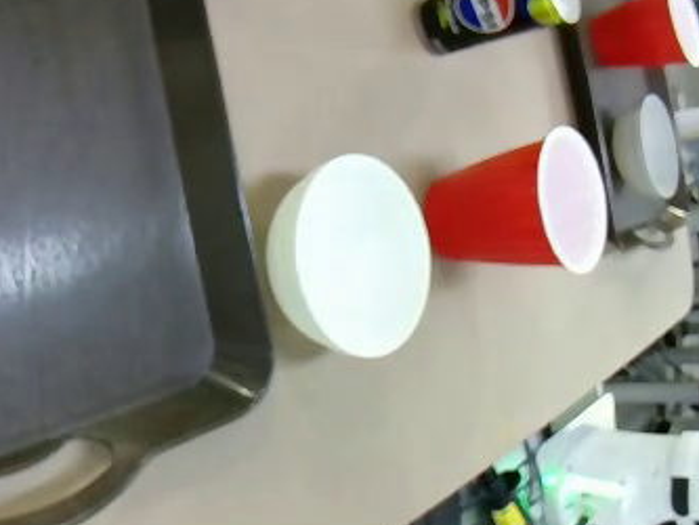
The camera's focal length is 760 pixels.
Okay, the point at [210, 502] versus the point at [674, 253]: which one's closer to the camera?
The point at [210, 502]
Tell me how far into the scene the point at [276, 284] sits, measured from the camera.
39.4cm
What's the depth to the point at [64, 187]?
33.4cm
